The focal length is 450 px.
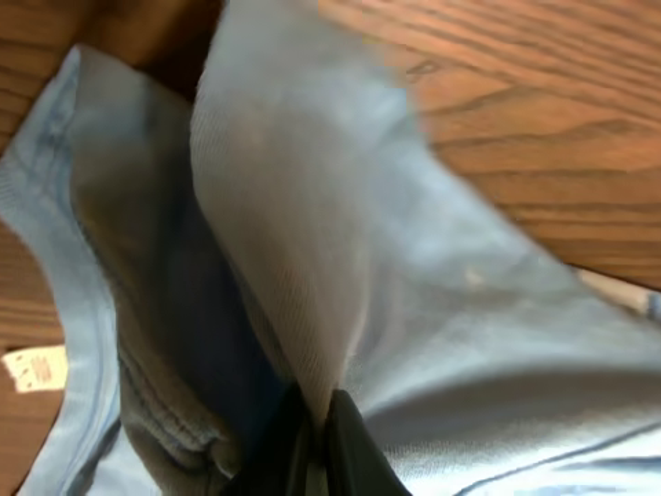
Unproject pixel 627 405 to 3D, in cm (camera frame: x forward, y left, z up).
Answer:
(23.6, -15.6, -8.3)

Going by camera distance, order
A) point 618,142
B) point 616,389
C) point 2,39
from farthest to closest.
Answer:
point 616,389 > point 618,142 > point 2,39

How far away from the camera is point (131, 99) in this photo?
13.2cm

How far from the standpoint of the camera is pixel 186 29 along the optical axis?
0.127 meters

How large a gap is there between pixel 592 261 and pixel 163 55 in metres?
0.196

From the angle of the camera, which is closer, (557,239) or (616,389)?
(557,239)

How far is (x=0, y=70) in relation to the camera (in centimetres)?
12.4

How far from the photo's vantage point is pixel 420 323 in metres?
0.191

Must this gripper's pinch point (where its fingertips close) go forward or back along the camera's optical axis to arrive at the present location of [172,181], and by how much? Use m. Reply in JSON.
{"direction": "forward", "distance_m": 0.049}

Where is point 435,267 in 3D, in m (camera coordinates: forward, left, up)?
(0.185, -0.043, -0.008)

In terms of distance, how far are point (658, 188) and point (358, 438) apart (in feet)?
0.614

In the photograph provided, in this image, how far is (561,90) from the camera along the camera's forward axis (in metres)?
0.157

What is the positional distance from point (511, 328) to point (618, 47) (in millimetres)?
118

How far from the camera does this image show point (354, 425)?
0.073 metres

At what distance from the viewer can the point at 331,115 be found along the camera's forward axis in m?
0.145

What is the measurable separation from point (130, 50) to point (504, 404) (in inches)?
8.62

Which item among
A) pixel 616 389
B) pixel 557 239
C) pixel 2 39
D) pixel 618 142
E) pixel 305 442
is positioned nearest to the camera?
pixel 305 442

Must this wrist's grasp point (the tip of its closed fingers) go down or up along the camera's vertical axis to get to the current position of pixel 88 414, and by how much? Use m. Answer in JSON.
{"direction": "down", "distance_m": 0.043}

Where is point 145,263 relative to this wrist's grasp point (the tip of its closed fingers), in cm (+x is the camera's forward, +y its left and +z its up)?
(5.4, 5.9, 2.9)

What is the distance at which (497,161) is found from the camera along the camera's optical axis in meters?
0.168

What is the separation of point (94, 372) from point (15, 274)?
0.181ft

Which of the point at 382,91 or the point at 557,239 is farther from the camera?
the point at 557,239

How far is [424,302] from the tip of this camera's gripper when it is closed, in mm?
103

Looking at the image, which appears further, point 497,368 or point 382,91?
point 497,368

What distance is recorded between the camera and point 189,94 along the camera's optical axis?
13.6cm

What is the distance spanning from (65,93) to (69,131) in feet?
0.037

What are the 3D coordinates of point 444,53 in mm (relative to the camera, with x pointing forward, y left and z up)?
(143, -36, 62)
